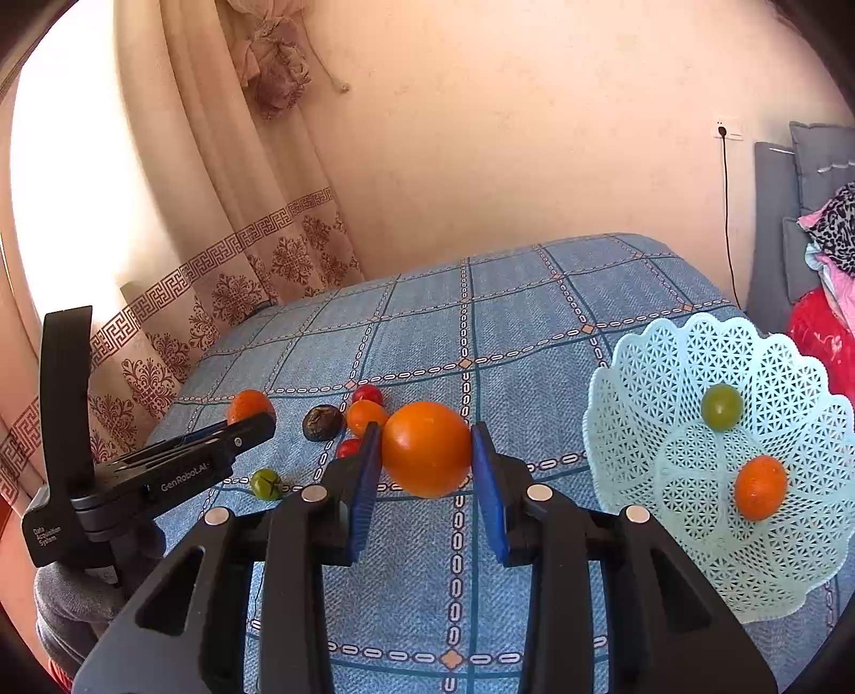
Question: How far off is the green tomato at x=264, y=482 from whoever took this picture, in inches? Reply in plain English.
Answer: The green tomato at x=264, y=482 sits about 9.4 in away.

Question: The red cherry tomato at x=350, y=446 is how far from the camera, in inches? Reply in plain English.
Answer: Approximately 9.6 in.

